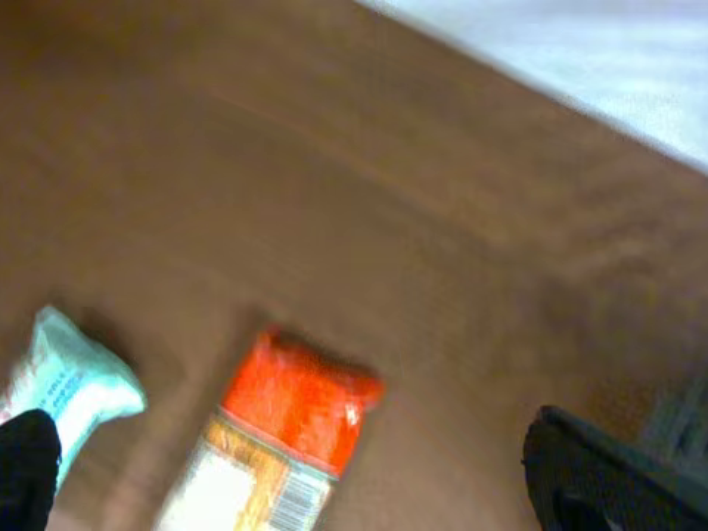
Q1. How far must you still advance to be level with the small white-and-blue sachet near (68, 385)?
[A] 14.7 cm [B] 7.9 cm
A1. [A]

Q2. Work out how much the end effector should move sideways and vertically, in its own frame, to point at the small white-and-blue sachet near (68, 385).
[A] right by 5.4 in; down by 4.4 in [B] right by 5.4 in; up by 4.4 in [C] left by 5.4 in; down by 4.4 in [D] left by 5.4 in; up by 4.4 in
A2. [C]

